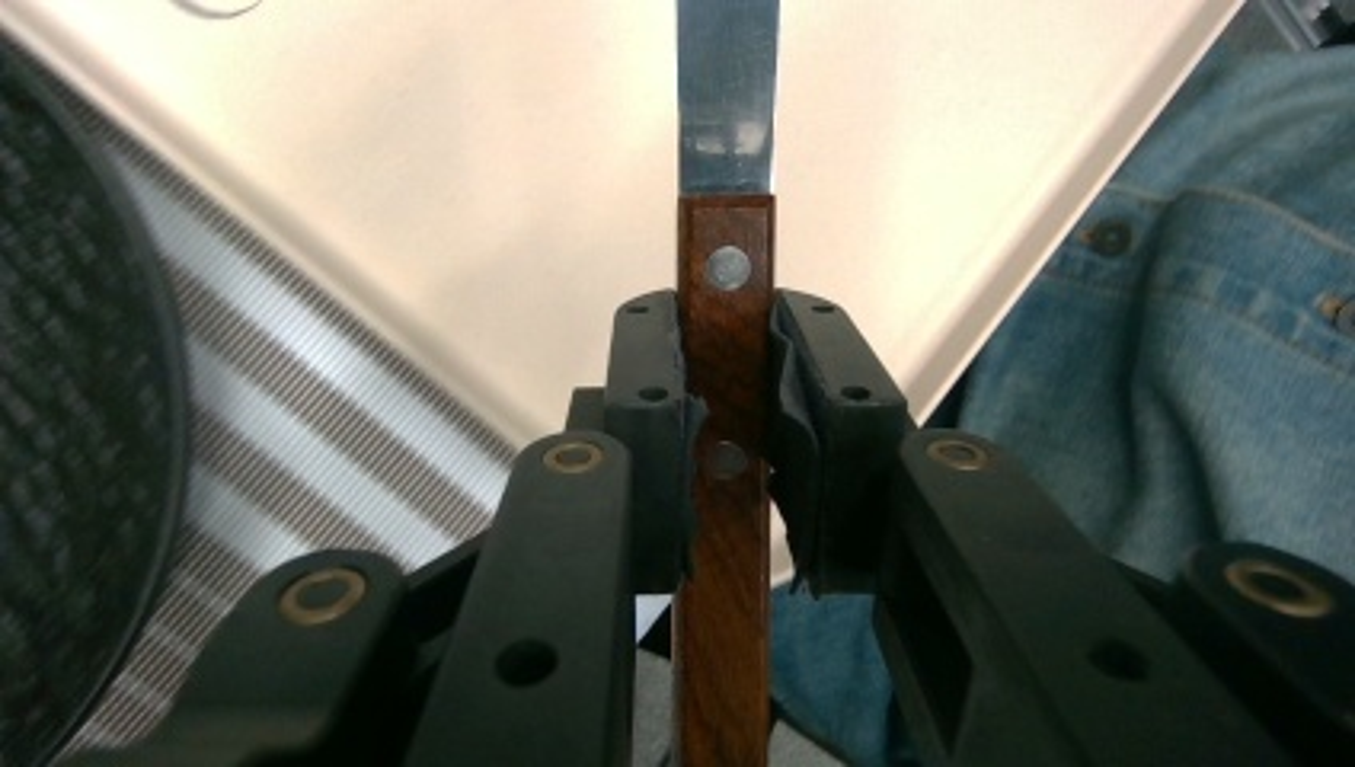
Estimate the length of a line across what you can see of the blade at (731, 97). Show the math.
Actual size ≈ 1.3 cm
Edge pixels: (679, 97), (771, 97)
Size in pixels = 771 - 679 = 92 px
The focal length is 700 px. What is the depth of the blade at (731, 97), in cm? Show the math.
Distance = focal length * actual size / size in pixels = 700 * 1.3 / 92 = 9.9 cm
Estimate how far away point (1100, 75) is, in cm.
22.3
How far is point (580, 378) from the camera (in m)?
0.18
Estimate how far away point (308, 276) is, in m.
0.16
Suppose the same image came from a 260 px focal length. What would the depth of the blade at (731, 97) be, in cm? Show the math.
Distance = focal length * actual size / size in pixels = 260 * 1.3 / 92 = 3.7 cm
